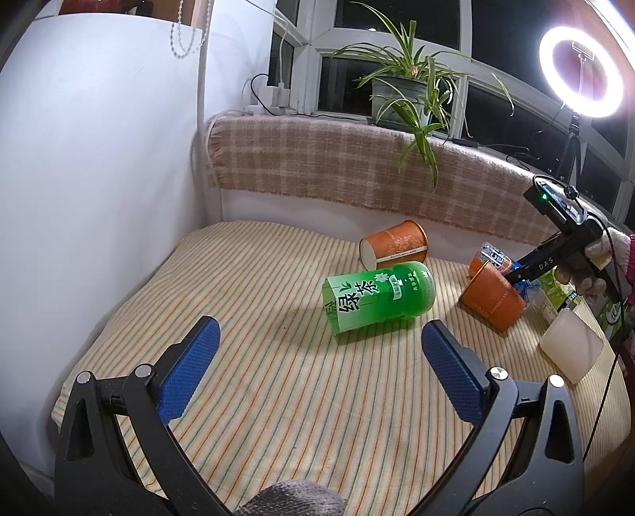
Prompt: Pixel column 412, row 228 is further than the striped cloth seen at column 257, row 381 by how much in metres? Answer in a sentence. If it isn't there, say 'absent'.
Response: It's 0.141m farther away.

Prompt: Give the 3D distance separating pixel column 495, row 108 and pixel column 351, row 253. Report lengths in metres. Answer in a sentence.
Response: That's roughly 1.157m.

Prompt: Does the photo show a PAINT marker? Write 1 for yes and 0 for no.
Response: 0

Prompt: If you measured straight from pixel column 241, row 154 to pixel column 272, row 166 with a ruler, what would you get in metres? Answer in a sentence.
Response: My estimate is 0.064m.

